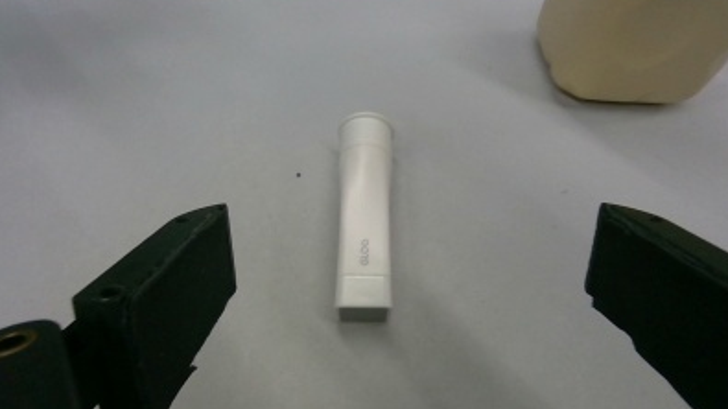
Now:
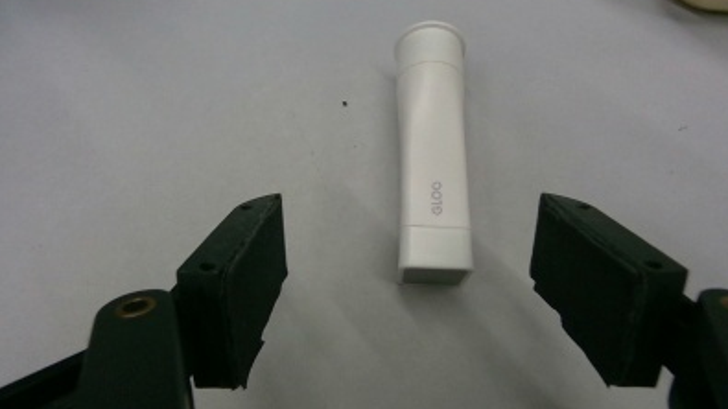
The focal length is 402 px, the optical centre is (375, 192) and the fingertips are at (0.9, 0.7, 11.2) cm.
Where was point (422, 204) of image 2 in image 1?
[353, 257]
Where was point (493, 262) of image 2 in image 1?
[414, 302]
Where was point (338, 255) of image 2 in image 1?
[289, 300]
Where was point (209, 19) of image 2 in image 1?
[184, 102]
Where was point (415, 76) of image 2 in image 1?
[351, 156]
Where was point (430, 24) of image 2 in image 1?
[364, 115]
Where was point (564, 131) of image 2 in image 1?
[474, 196]
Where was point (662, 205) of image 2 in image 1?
[547, 253]
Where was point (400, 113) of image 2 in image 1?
[340, 184]
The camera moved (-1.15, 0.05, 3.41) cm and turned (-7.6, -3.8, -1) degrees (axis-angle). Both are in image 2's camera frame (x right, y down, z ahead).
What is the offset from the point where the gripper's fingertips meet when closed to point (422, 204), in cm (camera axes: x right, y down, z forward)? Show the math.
Same point in image 1: (353, 257)
Lens distortion: small
Without the rotation = (353, 257) rotated by (7.6, 3.8, 1) degrees = (379, 203)
Shift in x = 379 - 422 = -43 px
Pixels from centre = 379 - 375 = 4 px
Depth = (focal length * move right - pixels from centre * move ahead) / shift = (402 * (-1.15) - 4 * 3.41) / (-43) = (-462.3 - 13.64) / (-43) = -475.94 / (-43) = 11.1 cm
Right of the camera = (x - centre x) * depth / focal length = (422 - 375) * 11.1 / 402 = 1.3 cm
Down from the camera = (y - centre y) * depth / focal length = (204 - 192) * 11.1 / 402 = 0.3 cm
Offset = (right, down, depth) - fingertips = (1.3, 0.3, 11.1) - (0.9, 0.7, 11.2) = (0.4, -0.4, -0.1) cm
If I closed now, would that point be between the fingertips? yes
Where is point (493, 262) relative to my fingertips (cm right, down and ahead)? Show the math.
Same point in image 1: (414, 302)
Lens distortion: small
Without the rotation = (414, 302) rotated by (7.6, 3.8, 1) degrees = (438, 248)
Shift in x = 438 - 493 = -55 px
Pixels from centre = 438 - 375 = 63 px
Depth = (focal length * move right - pixels from centre * move ahead) / shift = (402 * (-1.15) - 63 * 3.41) / (-55) = (-462.3 - 214.83) / (-55) = -677.13 / (-55) = 12.3 cm
Right of the camera = (x - centre x) * depth / focal length = (493 - 375) * 12.3 / 402 = 3.6 cm
Down from the camera = (y - centre y) * depth / focal length = (262 - 192) * 12.3 / 402 = 2.1 cm
Offset = (right, down, depth) - fingertips = (3.6, 2.1, 12.3) - (0.9, 0.7, 11.2) = (2.7, 1.4, 1.1) cm
If I closed now, would that point be between the fingertips? maybe
